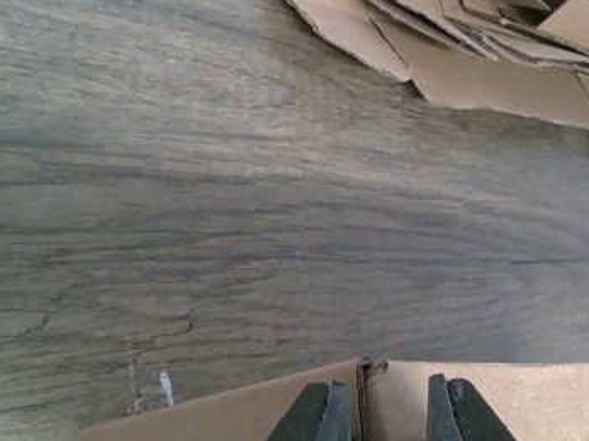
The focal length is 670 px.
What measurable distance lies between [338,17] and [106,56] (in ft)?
0.37

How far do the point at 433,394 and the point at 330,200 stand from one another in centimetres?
19.5

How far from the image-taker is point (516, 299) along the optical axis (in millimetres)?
326

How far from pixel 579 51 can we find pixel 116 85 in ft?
0.88

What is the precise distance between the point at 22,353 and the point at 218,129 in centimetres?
10.4

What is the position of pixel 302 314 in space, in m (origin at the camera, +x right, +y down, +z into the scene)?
(0.004, 0.035, 0.255)

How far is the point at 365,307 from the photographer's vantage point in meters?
0.27

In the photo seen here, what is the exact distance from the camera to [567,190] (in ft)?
1.25

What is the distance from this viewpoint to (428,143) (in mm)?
323

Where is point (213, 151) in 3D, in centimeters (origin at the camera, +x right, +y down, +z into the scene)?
(-3.0, -2.6, 25.5)

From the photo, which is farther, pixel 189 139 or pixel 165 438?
pixel 189 139

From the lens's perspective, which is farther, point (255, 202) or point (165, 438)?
point (255, 202)

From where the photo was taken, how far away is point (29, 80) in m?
0.23

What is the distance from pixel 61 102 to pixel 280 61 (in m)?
0.10

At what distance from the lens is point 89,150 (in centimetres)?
22.9

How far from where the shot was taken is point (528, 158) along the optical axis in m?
0.37

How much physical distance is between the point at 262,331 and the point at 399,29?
0.566ft

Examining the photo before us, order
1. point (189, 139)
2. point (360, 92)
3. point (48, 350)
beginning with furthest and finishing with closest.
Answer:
point (360, 92)
point (189, 139)
point (48, 350)

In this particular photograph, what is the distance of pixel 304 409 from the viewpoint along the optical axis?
82 millimetres

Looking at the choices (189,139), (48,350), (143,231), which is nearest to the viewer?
(48,350)

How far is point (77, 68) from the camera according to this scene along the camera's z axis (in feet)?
0.77

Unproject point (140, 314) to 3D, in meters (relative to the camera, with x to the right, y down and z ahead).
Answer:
(-0.048, 0.030, 0.222)
